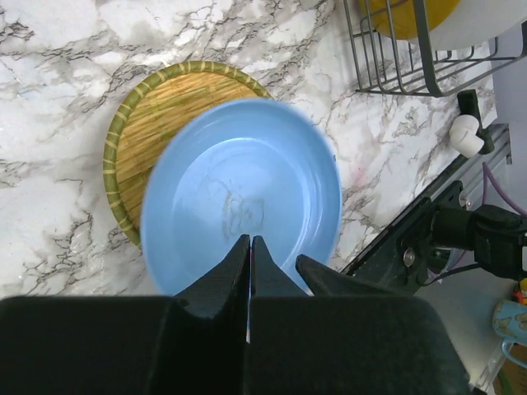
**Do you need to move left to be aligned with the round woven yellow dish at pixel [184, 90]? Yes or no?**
yes

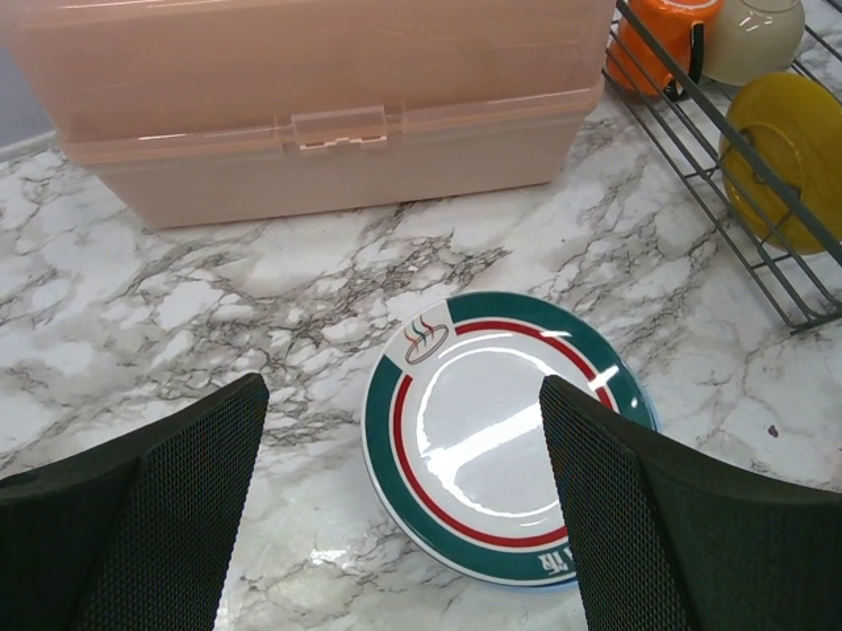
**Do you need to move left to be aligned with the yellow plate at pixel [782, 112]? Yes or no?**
no

